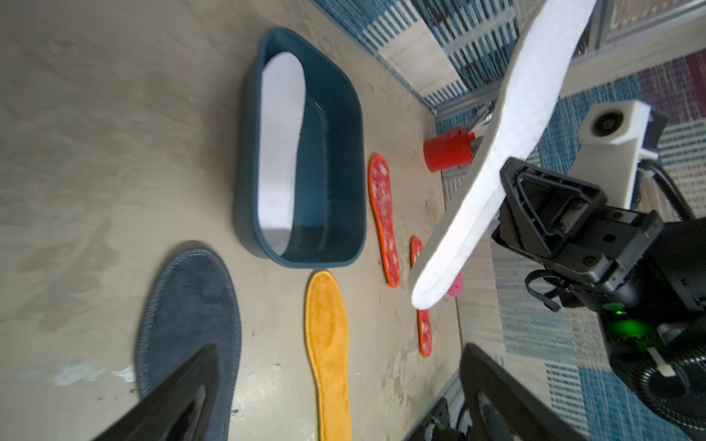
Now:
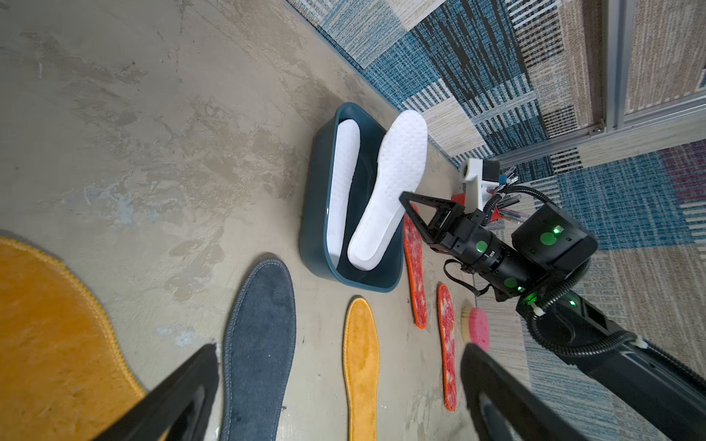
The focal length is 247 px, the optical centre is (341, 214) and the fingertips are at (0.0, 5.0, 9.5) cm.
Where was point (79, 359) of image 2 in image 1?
out of view
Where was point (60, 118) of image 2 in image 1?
out of view
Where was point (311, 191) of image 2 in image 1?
[243, 154]
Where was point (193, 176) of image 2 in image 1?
[41, 151]
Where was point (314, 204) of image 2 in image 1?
[246, 170]
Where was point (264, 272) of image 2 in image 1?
[184, 268]
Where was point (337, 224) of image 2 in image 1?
[284, 192]
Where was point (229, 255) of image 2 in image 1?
[126, 255]
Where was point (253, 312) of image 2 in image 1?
[174, 320]
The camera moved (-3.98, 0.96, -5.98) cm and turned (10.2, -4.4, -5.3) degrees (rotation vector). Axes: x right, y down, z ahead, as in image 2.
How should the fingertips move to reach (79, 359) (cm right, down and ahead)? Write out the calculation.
Match in image 1: out of view, so can't triangulate
Estimated depth ≈ 17.3 cm
Right of the camera ≈ -18.4 cm
Down from the camera ≈ 9.6 cm
Offset = (right, down, depth) - fingertips = (-18.4, 9.6, 17.3) - (0.0, 5.0, 9.5) = (-18.4, 4.6, 7.8) cm
Is that point where the fingertips would close? no
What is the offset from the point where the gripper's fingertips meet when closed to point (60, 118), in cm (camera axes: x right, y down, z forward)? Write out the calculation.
Match in image 1: out of view, so can't triangulate
Estimated depth ≈ 19.0 cm
Right of the camera ≈ -21.7 cm
Down from the camera ≈ -6.9 cm
Offset = (right, down, depth) - fingertips = (-21.7, -6.9, 19.0) - (0.0, 5.0, 9.5) = (-21.7, -11.9, 9.5) cm
Is that point where the fingertips would close? no
